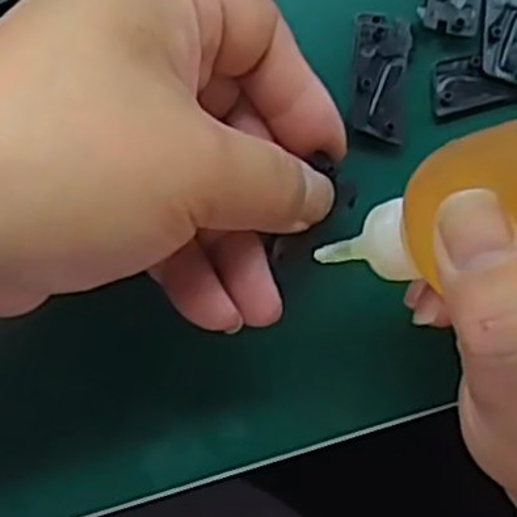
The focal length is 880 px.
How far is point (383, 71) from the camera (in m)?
0.26
